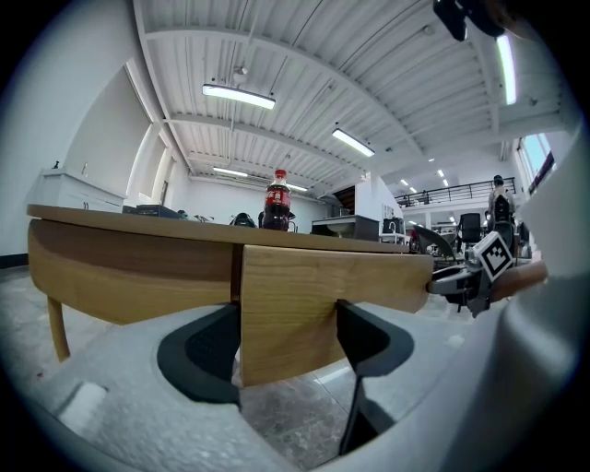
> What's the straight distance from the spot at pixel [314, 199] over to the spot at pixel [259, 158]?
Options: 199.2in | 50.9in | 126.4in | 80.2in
126.4in
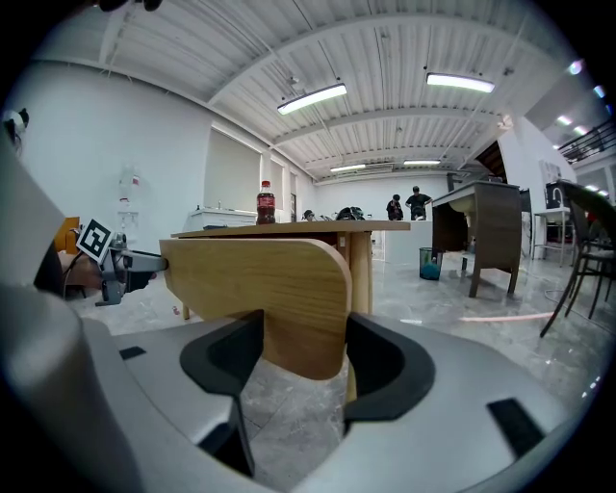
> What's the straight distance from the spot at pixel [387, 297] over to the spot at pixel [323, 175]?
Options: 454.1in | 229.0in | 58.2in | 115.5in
229.0in
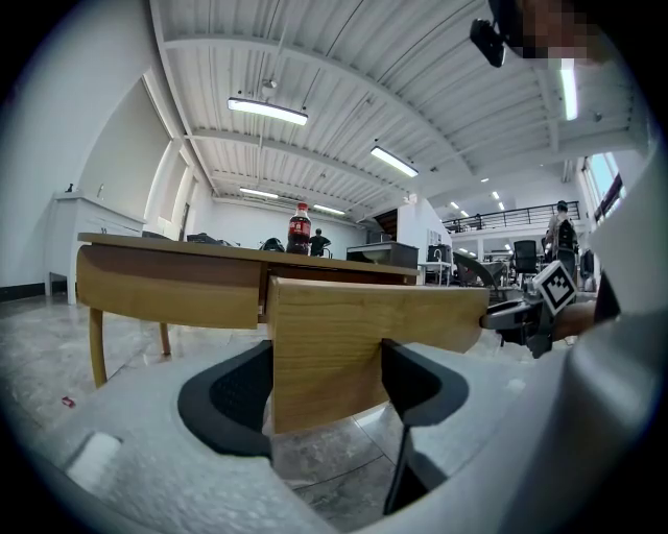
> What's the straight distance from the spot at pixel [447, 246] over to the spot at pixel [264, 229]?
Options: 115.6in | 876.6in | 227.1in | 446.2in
227.1in
